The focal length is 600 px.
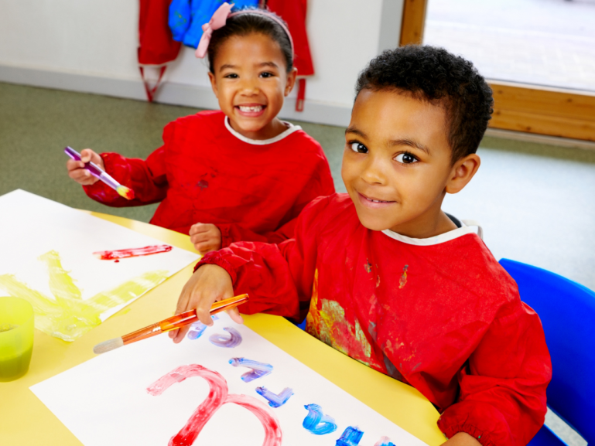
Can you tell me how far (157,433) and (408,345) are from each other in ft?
1.18

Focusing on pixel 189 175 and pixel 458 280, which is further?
pixel 189 175

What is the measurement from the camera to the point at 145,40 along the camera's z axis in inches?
127

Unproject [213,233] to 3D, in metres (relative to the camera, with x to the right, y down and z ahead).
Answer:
(-0.15, 0.02, 1.03)

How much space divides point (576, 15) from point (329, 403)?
3.16 m

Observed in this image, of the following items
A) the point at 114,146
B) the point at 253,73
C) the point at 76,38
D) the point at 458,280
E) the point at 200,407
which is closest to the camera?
the point at 200,407

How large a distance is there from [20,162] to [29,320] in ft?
7.45

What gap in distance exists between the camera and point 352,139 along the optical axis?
2.64 ft

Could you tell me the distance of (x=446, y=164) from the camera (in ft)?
2.61

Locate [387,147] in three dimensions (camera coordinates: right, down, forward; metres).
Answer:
(0.12, -0.10, 0.78)

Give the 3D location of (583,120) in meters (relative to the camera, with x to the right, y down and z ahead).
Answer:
(1.47, -0.53, 3.15)

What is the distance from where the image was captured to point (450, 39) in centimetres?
328

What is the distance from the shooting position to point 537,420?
28.9 inches

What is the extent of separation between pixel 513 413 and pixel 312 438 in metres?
0.25

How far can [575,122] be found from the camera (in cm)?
317

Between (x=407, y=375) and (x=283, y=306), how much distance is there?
0.66 feet

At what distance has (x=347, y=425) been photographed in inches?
26.4

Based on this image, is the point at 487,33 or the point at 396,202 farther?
the point at 487,33

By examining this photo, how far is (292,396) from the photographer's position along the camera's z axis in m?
0.70

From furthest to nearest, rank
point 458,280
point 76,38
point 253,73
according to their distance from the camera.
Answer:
point 76,38
point 253,73
point 458,280

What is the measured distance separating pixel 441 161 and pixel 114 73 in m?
3.16

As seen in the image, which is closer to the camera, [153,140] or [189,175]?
[189,175]

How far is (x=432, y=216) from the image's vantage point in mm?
865
